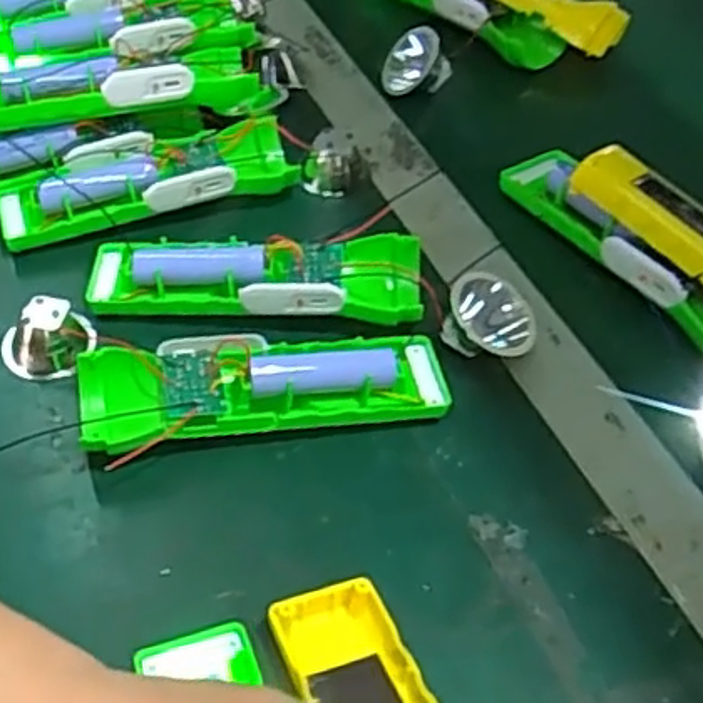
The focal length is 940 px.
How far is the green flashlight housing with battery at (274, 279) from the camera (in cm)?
47.1
